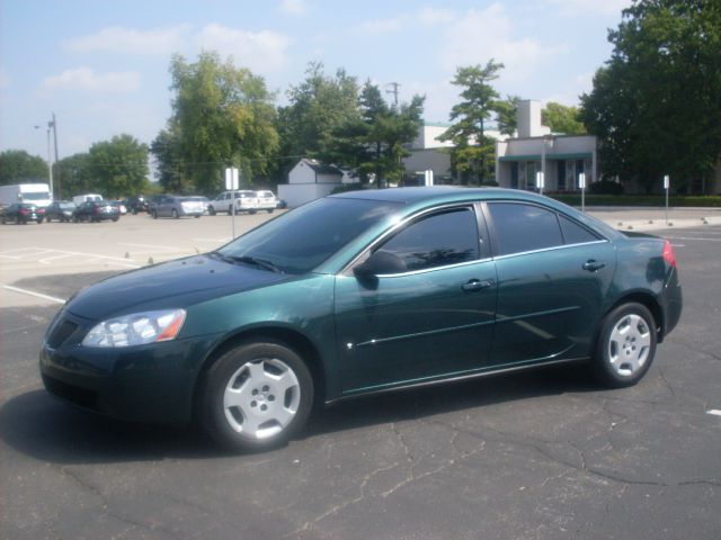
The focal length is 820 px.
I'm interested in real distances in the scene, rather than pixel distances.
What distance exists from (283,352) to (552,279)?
216 cm

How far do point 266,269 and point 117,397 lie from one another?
128cm

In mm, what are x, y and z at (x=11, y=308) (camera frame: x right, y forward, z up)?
(-4709, 11055, -525)

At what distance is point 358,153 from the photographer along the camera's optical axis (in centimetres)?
6003

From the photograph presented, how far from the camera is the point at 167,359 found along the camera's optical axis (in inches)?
183

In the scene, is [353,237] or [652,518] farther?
[353,237]

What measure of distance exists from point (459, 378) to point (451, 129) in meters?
53.9

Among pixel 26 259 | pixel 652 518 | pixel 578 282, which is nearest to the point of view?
pixel 652 518

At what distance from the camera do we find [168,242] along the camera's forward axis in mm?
26734

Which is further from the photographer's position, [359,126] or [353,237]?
[359,126]

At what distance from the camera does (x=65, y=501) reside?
4.23 metres

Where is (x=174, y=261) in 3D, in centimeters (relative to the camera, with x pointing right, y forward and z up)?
(-141, 617, 6)

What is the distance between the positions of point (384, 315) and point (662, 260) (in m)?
2.74

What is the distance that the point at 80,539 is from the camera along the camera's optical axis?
3.80 metres

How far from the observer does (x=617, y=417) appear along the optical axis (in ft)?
18.7

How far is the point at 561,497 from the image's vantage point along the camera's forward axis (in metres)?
4.30

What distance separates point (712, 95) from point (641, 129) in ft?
15.0

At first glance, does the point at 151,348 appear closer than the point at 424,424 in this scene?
Yes

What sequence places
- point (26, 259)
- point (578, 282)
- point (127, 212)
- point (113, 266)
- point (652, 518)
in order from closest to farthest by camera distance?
point (652, 518) → point (578, 282) → point (113, 266) → point (26, 259) → point (127, 212)

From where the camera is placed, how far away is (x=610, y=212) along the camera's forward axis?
44.2 metres

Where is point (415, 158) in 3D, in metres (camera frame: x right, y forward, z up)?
(4.40, 65.94, 9.03)

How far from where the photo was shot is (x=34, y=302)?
38.6 feet

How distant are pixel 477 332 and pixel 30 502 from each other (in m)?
2.95
